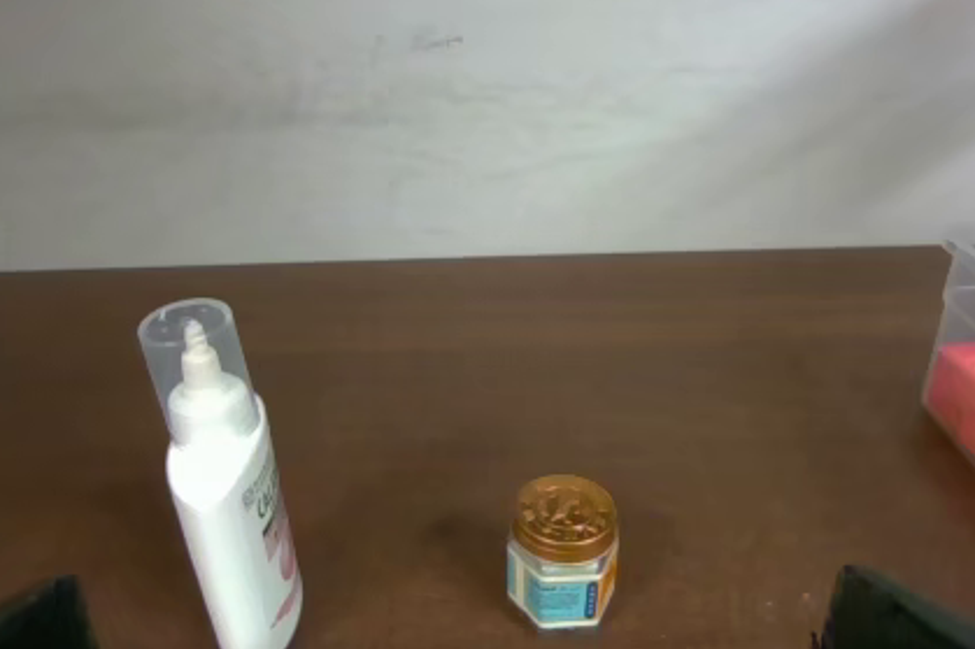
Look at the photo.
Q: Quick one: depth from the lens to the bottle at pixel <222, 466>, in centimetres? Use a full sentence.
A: The bottle at pixel <222, 466> is at a depth of 24.0 centimetres.
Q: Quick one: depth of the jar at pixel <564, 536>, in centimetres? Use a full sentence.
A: The jar at pixel <564, 536> is at a depth of 28.0 centimetres.
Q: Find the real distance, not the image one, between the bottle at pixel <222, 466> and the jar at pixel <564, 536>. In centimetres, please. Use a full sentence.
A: Measured in 3D, the distance from the bottle at pixel <222, 466> to the jar at pixel <564, 536> is 12.5 centimetres.
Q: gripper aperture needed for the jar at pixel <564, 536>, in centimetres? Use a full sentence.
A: From the image, the width of the jar at pixel <564, 536> is estimated at 4.1 centimetres.
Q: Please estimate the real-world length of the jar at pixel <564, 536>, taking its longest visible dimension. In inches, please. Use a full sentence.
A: Along its longest axis, the jar at pixel <564, 536> measures 2.3 inches.
